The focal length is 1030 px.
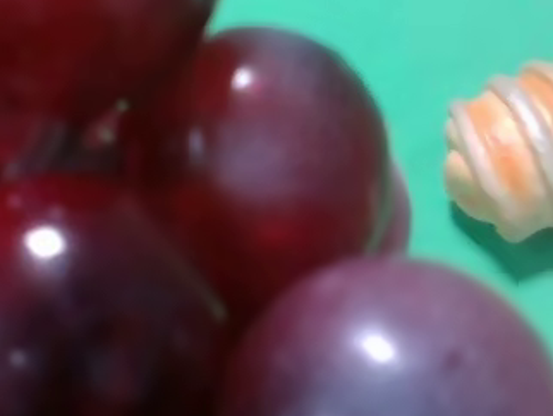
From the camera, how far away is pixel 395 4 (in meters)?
0.43

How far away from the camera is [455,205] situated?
0.36 metres

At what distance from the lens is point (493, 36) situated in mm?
409

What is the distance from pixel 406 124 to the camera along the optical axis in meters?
0.39

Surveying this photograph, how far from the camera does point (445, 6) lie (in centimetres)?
42.2

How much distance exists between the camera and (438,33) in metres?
0.41

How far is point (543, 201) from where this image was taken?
33.0cm

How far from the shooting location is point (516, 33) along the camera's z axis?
1.340 ft

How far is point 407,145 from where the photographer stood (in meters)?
0.38
